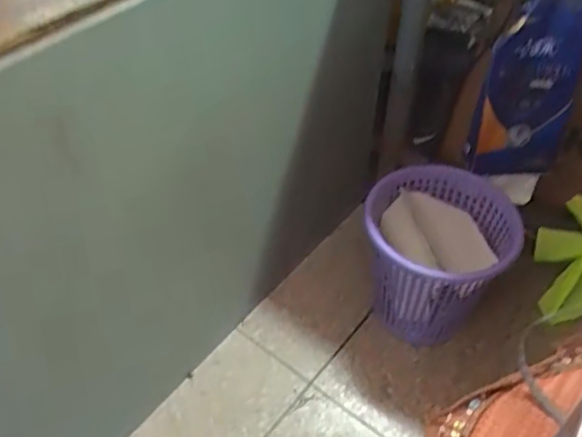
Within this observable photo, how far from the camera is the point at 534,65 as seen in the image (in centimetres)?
100.1

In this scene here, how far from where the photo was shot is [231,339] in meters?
1.237

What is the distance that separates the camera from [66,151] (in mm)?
757

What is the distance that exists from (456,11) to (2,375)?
1682mm

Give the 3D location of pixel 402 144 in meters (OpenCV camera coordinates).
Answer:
(0.267, -0.178, 1.365)

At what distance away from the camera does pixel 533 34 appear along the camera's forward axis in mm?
967

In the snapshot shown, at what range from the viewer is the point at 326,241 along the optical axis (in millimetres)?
1436

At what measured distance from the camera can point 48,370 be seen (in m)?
0.696

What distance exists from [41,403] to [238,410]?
0.495 metres

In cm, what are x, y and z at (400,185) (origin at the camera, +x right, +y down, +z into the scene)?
(22.2, -6.7, 115.2)

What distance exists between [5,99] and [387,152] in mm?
901

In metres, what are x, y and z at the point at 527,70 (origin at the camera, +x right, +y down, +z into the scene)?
(0.420, -0.262, 1.012)

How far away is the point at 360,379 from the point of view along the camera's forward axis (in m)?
1.176

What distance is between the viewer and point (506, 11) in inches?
48.89

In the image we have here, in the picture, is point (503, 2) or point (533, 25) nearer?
point (533, 25)

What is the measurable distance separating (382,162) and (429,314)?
39.7 cm

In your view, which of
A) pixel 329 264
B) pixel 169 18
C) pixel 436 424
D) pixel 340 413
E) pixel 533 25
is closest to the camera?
pixel 436 424

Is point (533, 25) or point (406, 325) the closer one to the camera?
point (533, 25)

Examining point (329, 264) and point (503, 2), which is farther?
point (329, 264)

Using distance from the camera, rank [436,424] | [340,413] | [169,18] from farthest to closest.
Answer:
[340,413]
[169,18]
[436,424]

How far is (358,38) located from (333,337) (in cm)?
62.7

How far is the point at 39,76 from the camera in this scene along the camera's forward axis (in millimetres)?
578

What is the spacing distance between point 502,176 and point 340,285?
0.436m
